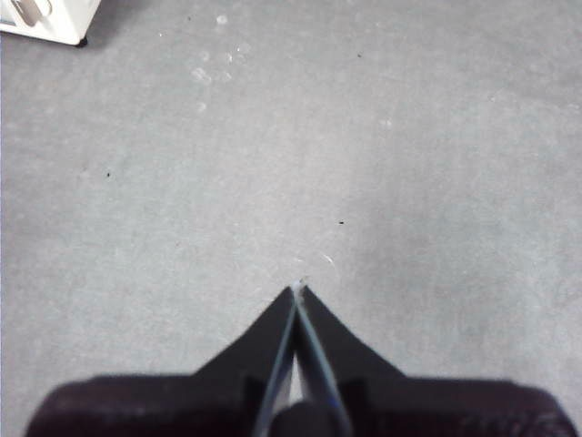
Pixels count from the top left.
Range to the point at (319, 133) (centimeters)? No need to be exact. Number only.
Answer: 48
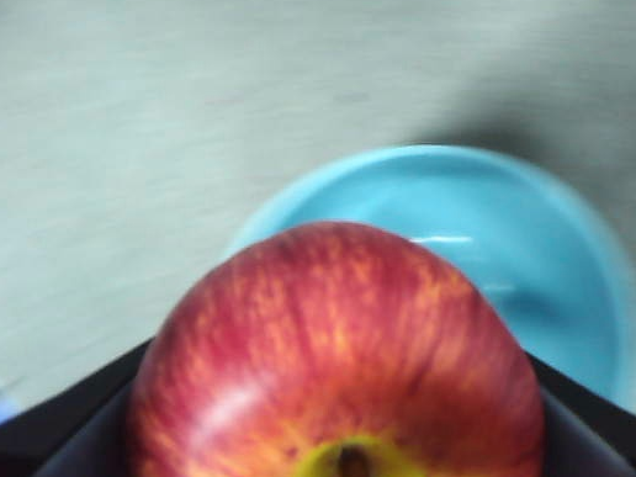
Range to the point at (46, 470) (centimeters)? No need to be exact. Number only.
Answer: 8
